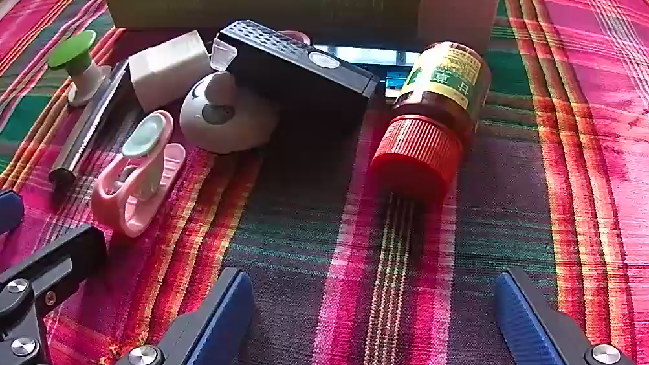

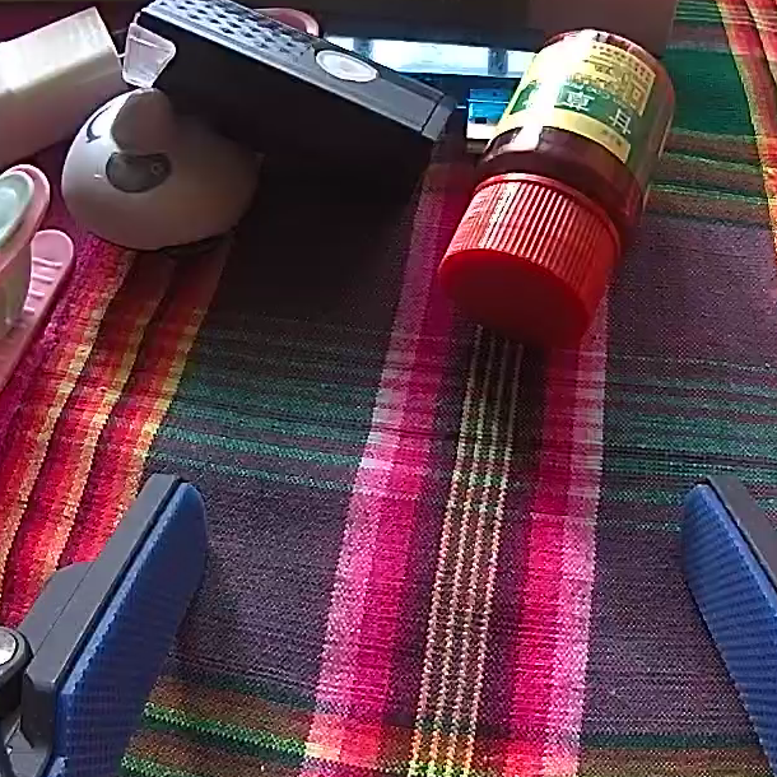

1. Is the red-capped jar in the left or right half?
right
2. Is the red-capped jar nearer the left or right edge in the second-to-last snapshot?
right
